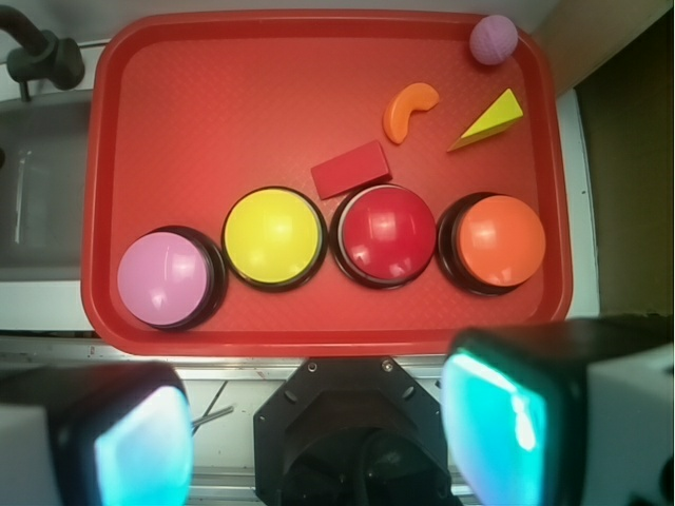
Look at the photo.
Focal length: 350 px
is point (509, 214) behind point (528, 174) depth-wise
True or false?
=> false
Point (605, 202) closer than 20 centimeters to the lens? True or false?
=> false
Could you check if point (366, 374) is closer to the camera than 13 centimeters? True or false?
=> false
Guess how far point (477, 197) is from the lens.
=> 28.6 centimeters
